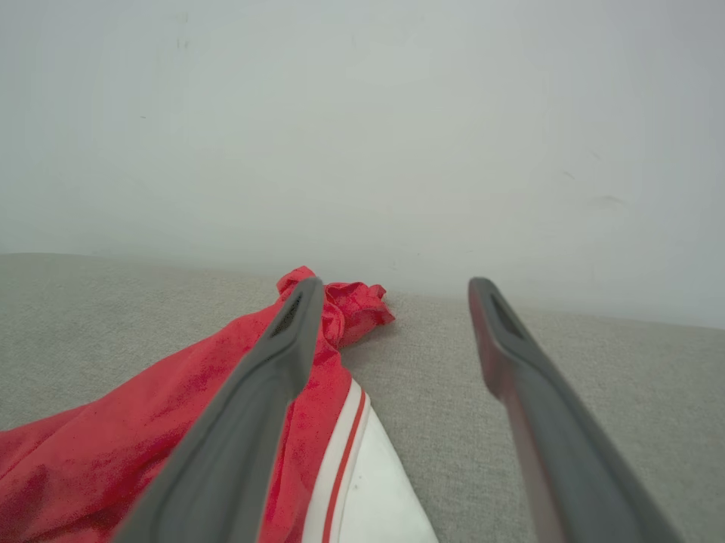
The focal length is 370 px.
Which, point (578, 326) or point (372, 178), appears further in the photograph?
point (372, 178)

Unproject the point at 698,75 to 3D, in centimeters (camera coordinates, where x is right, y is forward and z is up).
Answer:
(33.6, 32.9, 19.7)

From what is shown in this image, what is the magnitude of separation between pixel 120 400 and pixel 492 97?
43.2 cm

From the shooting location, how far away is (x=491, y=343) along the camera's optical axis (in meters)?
0.084

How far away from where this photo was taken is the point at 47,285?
45.6 centimetres

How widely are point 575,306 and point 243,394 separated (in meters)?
0.530

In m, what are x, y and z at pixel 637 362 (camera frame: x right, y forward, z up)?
(0.225, 0.282, -0.075)

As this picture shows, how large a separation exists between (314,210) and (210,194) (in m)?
0.175

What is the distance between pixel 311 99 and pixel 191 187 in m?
0.256

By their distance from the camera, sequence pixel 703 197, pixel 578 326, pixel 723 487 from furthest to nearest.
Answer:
pixel 703 197 > pixel 578 326 > pixel 723 487

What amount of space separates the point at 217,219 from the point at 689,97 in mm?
636

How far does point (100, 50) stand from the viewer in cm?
52.8

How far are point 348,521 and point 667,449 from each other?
0.203m

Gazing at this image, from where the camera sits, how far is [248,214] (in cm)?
58.9

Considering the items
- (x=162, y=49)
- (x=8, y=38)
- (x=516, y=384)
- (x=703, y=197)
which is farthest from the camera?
(x=8, y=38)

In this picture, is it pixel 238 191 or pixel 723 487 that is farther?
pixel 238 191

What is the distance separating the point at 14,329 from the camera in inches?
14.64

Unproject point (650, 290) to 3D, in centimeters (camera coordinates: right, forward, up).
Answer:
(37.7, 45.0, -2.5)

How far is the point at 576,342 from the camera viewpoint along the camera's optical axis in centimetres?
30.8

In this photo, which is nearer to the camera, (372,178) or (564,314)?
(564,314)

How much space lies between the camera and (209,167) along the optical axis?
0.568 metres

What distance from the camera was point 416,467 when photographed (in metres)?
0.219

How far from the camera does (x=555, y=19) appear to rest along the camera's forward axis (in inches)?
13.68
